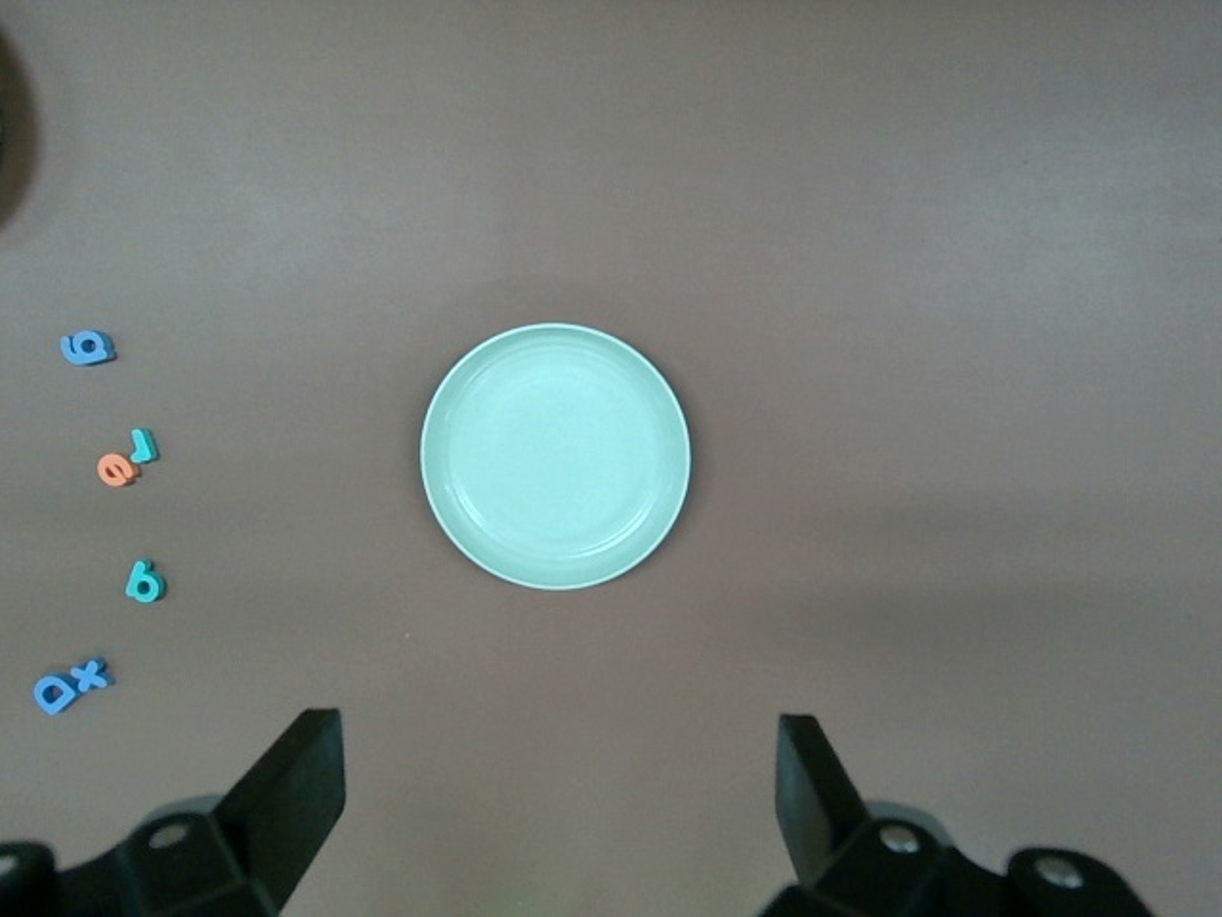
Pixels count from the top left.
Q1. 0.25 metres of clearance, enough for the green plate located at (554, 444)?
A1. yes

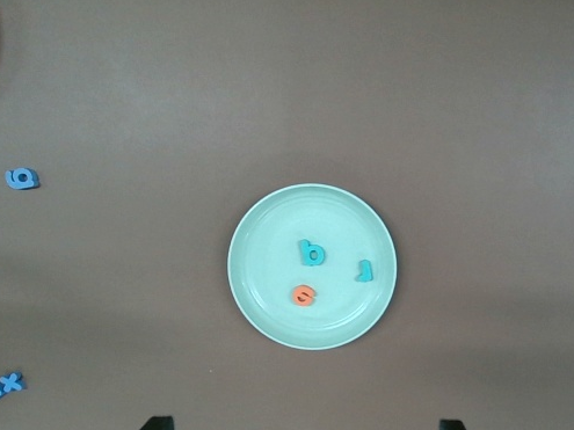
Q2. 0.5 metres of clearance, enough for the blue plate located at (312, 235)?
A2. yes

